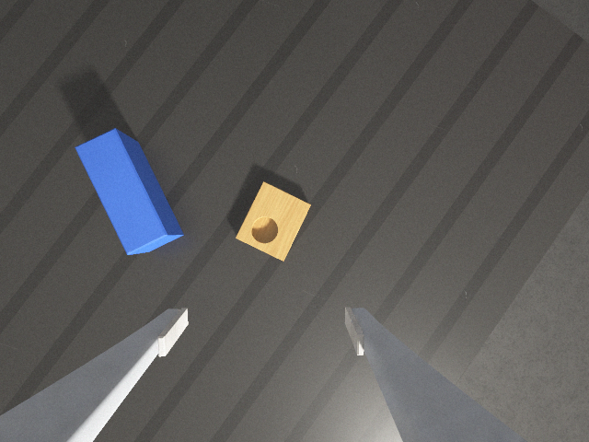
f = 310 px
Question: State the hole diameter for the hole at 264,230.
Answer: 2.5 centimeters.

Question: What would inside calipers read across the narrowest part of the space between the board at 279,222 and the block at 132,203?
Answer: 5.2 centimeters.

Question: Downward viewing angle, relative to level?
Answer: 87°.

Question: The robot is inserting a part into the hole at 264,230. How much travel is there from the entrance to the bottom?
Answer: 1.0 centimeters.

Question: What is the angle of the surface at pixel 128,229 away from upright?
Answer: 90°.

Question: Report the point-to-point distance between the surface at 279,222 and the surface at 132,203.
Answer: 12.8 centimeters.

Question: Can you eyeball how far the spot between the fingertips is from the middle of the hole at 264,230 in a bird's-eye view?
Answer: 3.8 centimeters.

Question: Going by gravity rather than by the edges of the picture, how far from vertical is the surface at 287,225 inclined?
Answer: 90°.

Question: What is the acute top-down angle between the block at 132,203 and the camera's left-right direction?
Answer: 63°.

